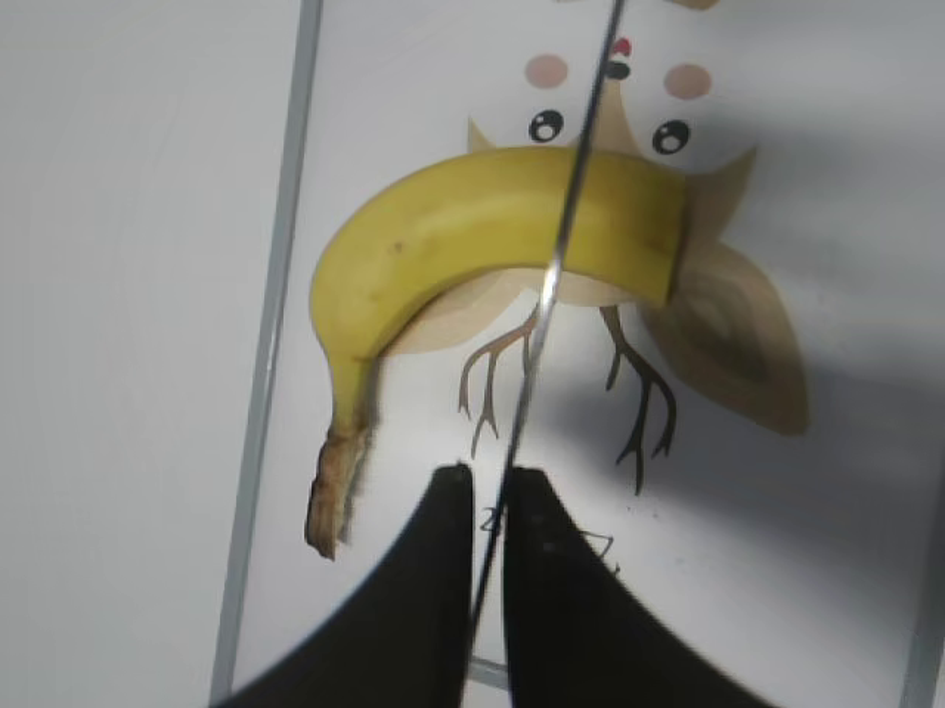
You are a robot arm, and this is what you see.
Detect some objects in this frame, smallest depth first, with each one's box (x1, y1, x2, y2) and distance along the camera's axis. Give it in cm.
- yellow banana: [306, 148, 685, 559], 20.7 cm
- white cartoon placemat: [236, 0, 945, 708], 21.5 cm

